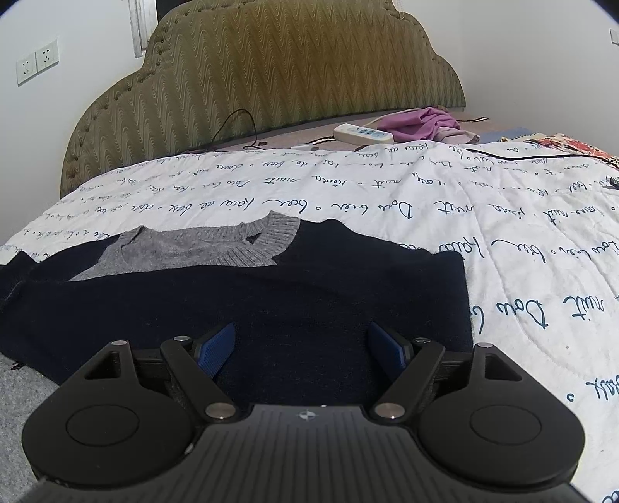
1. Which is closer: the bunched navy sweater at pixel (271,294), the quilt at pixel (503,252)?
the bunched navy sweater
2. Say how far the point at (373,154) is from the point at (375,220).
about 198 millimetres
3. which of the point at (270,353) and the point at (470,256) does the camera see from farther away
the point at (470,256)
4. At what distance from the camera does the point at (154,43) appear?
about 601 millimetres
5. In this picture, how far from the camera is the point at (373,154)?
about 383 millimetres
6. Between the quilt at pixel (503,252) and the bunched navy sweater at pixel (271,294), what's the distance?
about 164 millimetres
